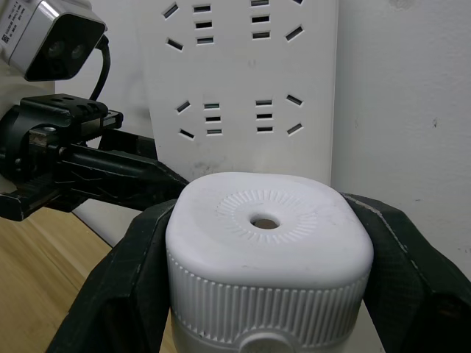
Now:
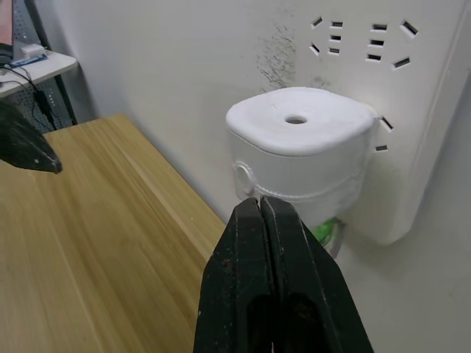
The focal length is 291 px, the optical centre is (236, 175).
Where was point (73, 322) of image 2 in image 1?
out of view
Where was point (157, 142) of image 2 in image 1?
hidden
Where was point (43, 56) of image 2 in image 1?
out of view
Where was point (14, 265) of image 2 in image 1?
out of view
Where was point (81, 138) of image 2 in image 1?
out of view
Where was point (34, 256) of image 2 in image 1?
out of view
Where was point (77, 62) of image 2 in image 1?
out of view
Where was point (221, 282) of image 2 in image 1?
on the gripper
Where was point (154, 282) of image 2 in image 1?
out of view
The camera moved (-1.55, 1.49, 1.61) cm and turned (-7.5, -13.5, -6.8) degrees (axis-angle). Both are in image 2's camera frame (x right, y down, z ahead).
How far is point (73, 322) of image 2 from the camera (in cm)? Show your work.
Same point in image 1: out of view, so can't triangulate
Depth by eye ≈ 29.3 cm
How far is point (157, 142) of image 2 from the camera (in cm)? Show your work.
Same point in image 1: hidden, so can't triangulate
Depth by eye ≈ 54.6 cm
